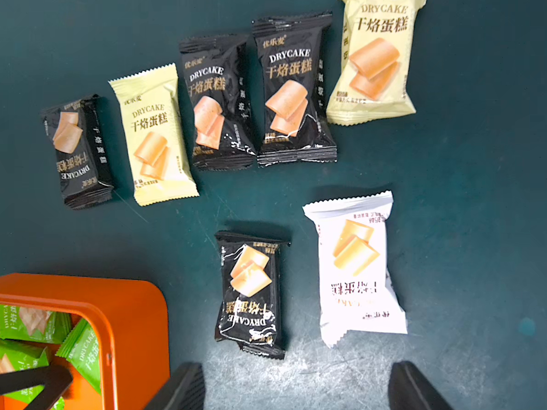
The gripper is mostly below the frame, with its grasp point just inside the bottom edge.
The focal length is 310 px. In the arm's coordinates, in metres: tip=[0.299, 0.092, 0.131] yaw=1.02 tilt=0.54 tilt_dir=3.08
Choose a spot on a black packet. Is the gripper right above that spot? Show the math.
Black packet: at (287, 36)
Spot straight below the gripper: (329, 295)
Gap right in the picture ≈ -0.028 m
Gap up in the picture ≈ 0.158 m
Picture right, in the arm's axes = (cos(yaw), sin(yaw)) = (cos(1.02), sin(1.02)) = (0.523, 0.852)
Picture up, in the arm's axes = (-sin(yaw), cos(yaw)) = (-0.852, 0.523)
Move = gap right × picture right + gap up × picture up = -0.028 × (0.523, 0.852) + 0.158 × (-0.852, 0.523) = (-0.149, 0.059) m
New position = tip + move = (0.299, 0.092) + (-0.149, 0.059) = (0.150, 0.151) m
Length of the move = √((-0.149)² + 0.059²) = 0.160 m
Lined up (within 0.02 m)? 0.160 ≥ 0.02, so no
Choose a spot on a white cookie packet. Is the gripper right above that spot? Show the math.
White cookie packet: at (357, 297)
Spot straight below the gripper: (329, 295)
Gap right in the picture ≈ 0.017 m
Gap up in the picture ≈ 0.000 m
Picture right, in the arm's axes = (cos(yaw), sin(yaw)) = (cos(1.02), sin(1.02)) = (0.523, 0.852)
Picture up, in the arm's axes = (-sin(yaw), cos(yaw)) = (-0.852, 0.523)
Move = gap right × picture right + gap up × picture up = 0.017 × (0.523, 0.852) + 0.000 × (-0.852, 0.523) = (0.009, 0.014) m
New position = tip + move = (0.299, 0.092) + (0.009, 0.014) = (0.308, 0.106) m
Length of the move = √(0.009² + 0.014²) = 0.017 m
Lined up (within 0.02 m)? 0.017 < 0.02, so yes
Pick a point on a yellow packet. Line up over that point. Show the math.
Yellow packet: at (369, 95)
Spot straight below the gripper: (329, 295)
Gap right in the picture ≈ 0.025 m
Gap up in the picture ≈ 0.118 m
Picture right, in the arm's axes = (cos(yaw), sin(yaw)) = (cos(1.02), sin(1.02)) = (0.523, 0.852)
Picture up, in the arm's axes = (-sin(yaw), cos(yaw)) = (-0.852, 0.523)
Move = gap right × picture right + gap up × picture up = 0.025 × (0.523, 0.852) + 0.118 × (-0.852, 0.523) = (-0.087, 0.083) m
New position = tip + move = (0.299, 0.092) + (-0.087, 0.083) = (0.212, 0.175) m
Length of the move = √((-0.087)² + 0.083²) = 0.120 m
Already lined up (within 0.02 m)? 0.120 ≥ 0.02, so no
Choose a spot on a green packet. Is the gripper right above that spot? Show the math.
Green packet: at (10, 356)
Spot straight below the gripper: (329, 295)
Gap right in the picture ≈ -0.278 m
Gap up in the picture ≈ -0.070 m
Picture right, in the arm's axes = (cos(yaw), sin(yaw)) = (cos(1.02), sin(1.02)) = (0.523, 0.852)
Picture up, in the arm's axes = (-sin(yaw), cos(yaw)) = (-0.852, 0.523)
Move = gap right × picture right + gap up × picture up = -0.278 × (0.523, 0.852) + (-0.070) × (-0.852, 0.523) = (-0.086, -0.273) m
New position = tip + move = (0.299, 0.092) + (-0.086, -0.273) = (0.213, -0.181) m
Length of the move = √((-0.086)² + (-0.273)²) = 0.286 m
Lined up (within 0.02 m)? 0.286 ≥ 0.02, so no
